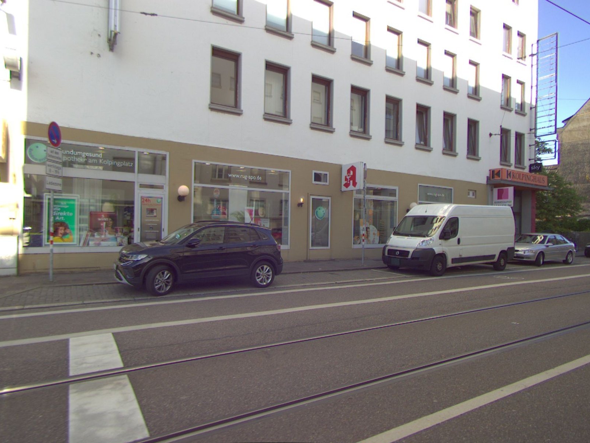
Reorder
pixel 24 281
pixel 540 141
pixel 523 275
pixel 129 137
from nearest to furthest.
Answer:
pixel 24 281 → pixel 129 137 → pixel 523 275 → pixel 540 141

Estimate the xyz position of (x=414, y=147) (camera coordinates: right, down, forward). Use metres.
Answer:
(5.81, -3.46, 18.08)

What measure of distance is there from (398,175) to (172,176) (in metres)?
10.6

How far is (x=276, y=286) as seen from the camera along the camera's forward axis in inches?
347

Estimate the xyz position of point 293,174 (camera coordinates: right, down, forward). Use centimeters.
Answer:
(-7, -177, 1416)

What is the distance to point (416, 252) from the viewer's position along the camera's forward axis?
12.2 meters

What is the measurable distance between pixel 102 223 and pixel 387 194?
1194 cm

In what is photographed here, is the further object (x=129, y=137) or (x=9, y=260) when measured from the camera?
(x=129, y=137)

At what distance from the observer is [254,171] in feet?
53.9

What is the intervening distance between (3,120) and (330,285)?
937 cm

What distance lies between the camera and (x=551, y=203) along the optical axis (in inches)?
1146

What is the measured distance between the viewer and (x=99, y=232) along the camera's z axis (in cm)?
1078

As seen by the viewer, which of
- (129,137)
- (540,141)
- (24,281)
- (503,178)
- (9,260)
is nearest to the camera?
(24,281)

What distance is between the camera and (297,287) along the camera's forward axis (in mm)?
8845

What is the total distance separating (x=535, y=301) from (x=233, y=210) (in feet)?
30.7

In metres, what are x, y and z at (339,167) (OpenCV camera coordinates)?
(1.86, -2.18, 15.42)

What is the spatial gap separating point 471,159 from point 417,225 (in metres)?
8.67

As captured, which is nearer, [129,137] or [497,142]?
[129,137]

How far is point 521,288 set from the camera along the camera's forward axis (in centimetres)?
953

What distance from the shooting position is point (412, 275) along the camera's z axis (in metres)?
11.4

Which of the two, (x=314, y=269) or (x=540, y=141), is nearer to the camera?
(x=314, y=269)

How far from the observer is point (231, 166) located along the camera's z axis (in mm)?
15125

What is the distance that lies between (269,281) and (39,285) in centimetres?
531
